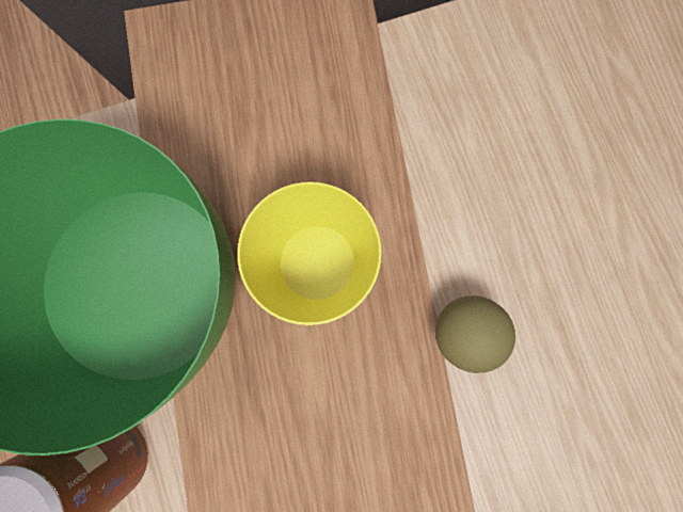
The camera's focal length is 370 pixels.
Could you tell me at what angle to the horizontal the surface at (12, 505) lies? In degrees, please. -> 0
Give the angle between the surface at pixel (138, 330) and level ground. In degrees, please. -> 0
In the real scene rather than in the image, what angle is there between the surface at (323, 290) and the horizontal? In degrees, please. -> 0
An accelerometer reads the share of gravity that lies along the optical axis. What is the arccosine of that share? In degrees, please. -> 6
